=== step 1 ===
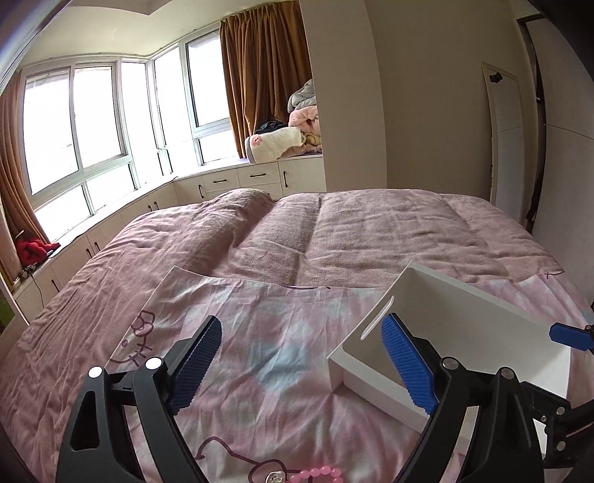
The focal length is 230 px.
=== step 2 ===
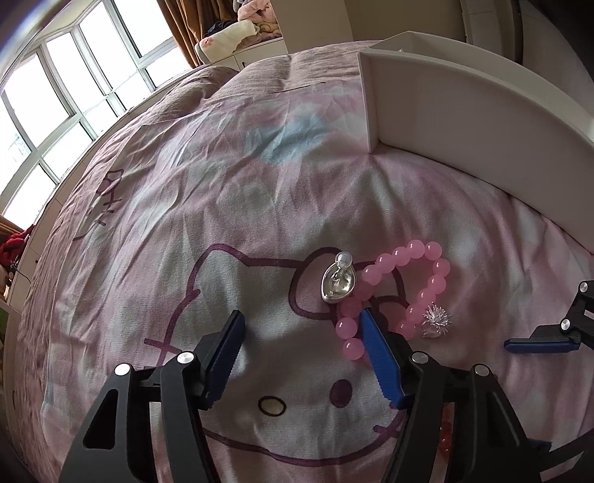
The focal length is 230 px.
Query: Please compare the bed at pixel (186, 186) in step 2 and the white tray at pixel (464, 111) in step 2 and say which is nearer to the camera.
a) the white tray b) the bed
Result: a
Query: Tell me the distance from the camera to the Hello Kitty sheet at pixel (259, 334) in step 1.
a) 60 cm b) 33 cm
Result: b
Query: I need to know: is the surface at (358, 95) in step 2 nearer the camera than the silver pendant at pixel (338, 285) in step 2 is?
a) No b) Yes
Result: a
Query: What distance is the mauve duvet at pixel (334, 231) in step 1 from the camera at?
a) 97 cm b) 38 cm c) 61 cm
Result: c
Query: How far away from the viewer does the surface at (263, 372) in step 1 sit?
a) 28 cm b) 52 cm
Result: a
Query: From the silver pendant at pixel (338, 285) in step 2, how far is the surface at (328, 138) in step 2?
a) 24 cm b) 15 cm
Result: b
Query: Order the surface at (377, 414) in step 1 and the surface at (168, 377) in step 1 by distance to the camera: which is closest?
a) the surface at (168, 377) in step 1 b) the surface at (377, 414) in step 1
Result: a
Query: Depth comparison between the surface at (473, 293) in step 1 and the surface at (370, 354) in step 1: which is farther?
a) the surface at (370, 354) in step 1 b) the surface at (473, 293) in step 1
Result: a
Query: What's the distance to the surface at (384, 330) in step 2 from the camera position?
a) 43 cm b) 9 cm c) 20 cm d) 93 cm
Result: b
